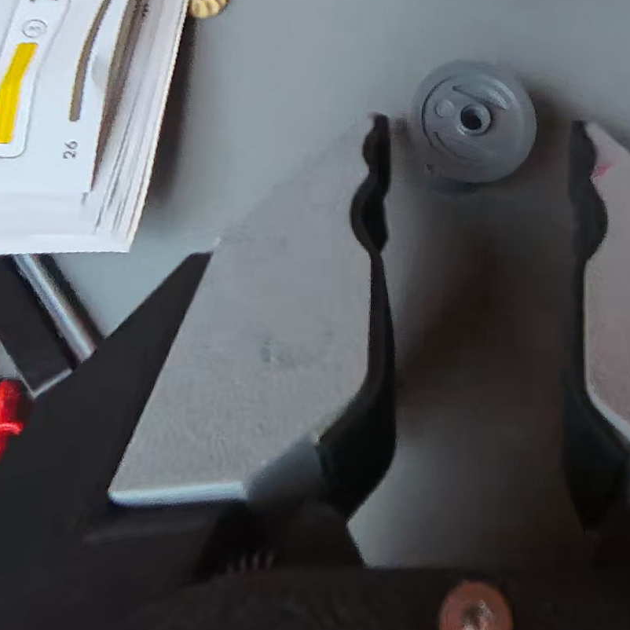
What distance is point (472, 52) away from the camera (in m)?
0.15

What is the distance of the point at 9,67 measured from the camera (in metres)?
0.15

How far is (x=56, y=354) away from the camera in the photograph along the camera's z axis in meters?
0.15

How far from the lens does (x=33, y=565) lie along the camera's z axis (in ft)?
0.23

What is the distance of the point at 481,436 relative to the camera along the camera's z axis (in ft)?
0.48

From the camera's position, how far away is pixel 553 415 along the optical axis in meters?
0.15

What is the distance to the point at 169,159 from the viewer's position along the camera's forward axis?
15.7 centimetres

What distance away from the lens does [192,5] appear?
0.515ft

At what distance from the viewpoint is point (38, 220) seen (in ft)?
0.47
